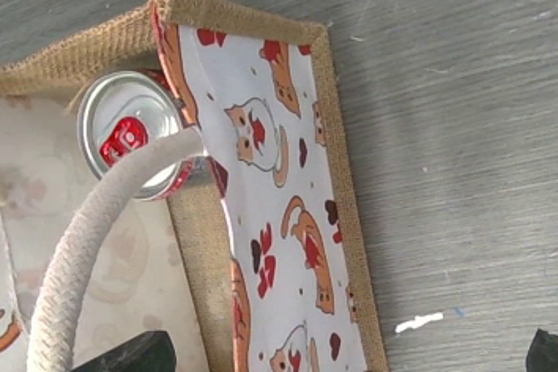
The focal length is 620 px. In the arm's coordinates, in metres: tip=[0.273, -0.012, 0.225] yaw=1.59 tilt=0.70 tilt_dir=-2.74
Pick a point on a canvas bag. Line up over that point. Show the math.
Canvas bag: pixel (230, 40)
Where the gripper would land: (469, 215)
Error right in the picture ≈ -0.089 m
Error up in the picture ≈ 0.086 m
Picture right, in the arm's axes = (cos(yaw), sin(yaw)) = (cos(1.59), sin(1.59)) = (-0.019, 1.000)
Picture up, in the arm's axes = (-sin(yaw), cos(yaw)) = (-1.000, -0.019)
Move = error right · picture right + error up · picture up = -0.089 · (-0.019, 1.000) + 0.086 · (-1.000, -0.019) = (-0.084, -0.091) m
Goal = tip + move = (0.273, -0.012) + (-0.084, -0.091) = (0.189, -0.103) m
Distance to move = √((-0.084)² + (-0.091)²) = 0.124 m
Lined up to begin with (within 0.02 m)? 0.124 ≥ 0.02, so no
